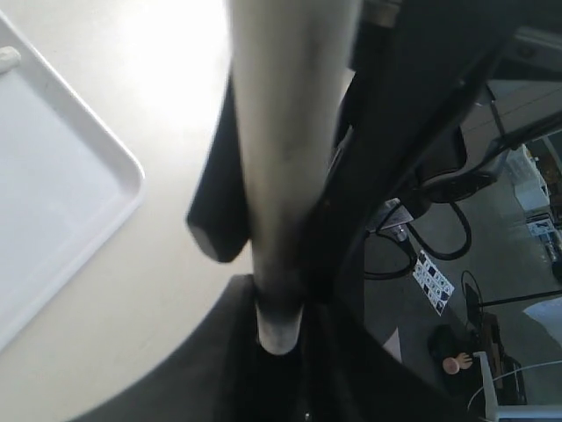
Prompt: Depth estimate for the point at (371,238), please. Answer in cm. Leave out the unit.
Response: 57

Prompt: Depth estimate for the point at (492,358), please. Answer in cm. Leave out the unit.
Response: 208

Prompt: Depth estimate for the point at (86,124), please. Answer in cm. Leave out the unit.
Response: 33

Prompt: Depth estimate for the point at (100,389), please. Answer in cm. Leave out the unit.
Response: 28

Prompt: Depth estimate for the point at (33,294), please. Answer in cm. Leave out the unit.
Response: 27

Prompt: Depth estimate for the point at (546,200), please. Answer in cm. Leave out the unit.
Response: 349

